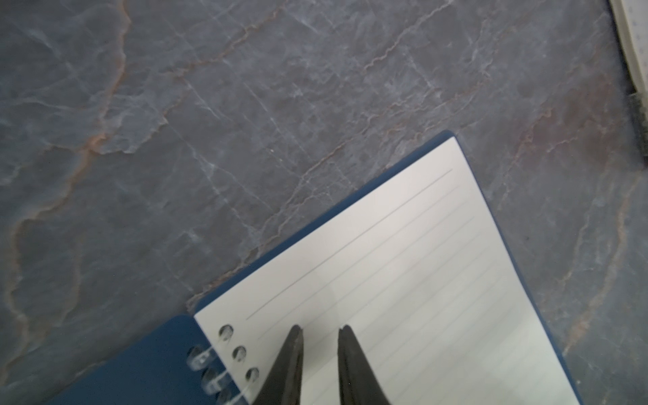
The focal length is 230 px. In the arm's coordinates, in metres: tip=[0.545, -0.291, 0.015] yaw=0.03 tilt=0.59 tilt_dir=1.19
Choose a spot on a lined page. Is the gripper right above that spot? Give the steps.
Lined page: at (406, 270)
Where the gripper would land: (318, 325)
Offset right in the image ≈ 0.046 m
Offset up in the image ≈ 0.020 m
Image right, in the arm's axes = (cos(yaw), sin(yaw)) = (cos(0.03), sin(0.03)) = (1.000, 0.030)
Image up, in the arm's axes = (-sin(yaw), cos(yaw)) = (-0.030, 1.000)
Move = offset right × image right + offset up × image up = 0.046 × (1.000, 0.030) + 0.020 × (-0.030, 1.000) = (0.045, 0.021) m
Goal = tip + move = (0.545, -0.291) + (0.045, 0.021) = (0.590, -0.270) m
Distance to move = √(0.045² + 0.021²) = 0.050 m
Lined up (within 0.02 m)? 0.050 ≥ 0.02, so no
